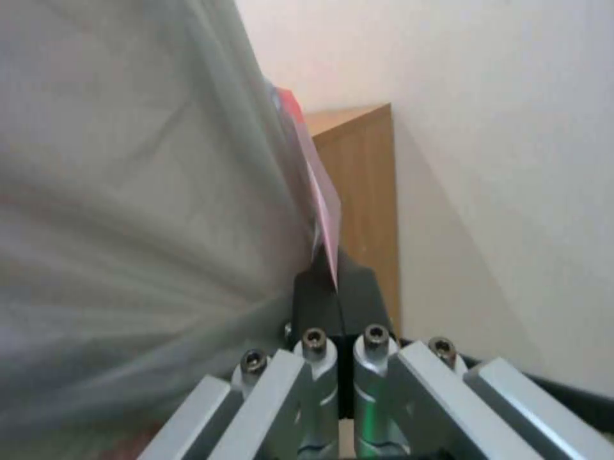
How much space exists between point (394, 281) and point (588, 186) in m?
0.325

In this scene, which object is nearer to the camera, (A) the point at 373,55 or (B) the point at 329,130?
(B) the point at 329,130

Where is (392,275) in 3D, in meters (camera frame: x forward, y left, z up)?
(0.625, -0.172, -0.066)

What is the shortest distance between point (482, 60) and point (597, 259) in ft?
0.961

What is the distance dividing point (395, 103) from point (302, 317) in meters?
0.534

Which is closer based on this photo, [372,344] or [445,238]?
[372,344]

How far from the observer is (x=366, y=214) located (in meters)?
0.499

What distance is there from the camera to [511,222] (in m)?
0.524

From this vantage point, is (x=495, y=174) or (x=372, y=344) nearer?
(x=372, y=344)

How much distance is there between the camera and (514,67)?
1.533 feet

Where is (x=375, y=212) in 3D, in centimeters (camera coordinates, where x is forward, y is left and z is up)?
(53.0, -11.6, 2.5)

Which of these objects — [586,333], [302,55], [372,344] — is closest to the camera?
[372,344]

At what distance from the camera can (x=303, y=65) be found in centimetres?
65.4

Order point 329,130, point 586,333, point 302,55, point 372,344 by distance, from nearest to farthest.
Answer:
point 372,344 → point 329,130 → point 586,333 → point 302,55

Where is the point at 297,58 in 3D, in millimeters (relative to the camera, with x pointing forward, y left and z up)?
(657, 20, 276)

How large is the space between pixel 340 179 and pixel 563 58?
346 mm

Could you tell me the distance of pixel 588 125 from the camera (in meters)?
0.440

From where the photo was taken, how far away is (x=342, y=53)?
60.2cm

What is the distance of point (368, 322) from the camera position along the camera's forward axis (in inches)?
4.14

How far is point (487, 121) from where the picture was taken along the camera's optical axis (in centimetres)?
50.5

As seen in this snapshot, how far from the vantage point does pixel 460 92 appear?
1.689 ft

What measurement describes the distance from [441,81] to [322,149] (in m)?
0.284

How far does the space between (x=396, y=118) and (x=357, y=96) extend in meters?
0.085
